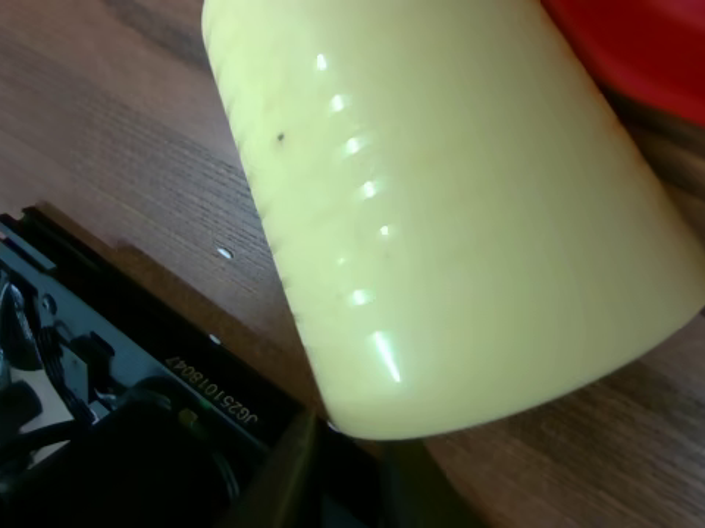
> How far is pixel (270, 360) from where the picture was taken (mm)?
approx. 194 mm
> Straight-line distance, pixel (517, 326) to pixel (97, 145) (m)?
approx. 0.191 m
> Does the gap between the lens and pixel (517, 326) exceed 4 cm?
yes
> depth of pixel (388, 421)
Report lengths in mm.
approx. 81 mm
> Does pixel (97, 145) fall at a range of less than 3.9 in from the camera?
no
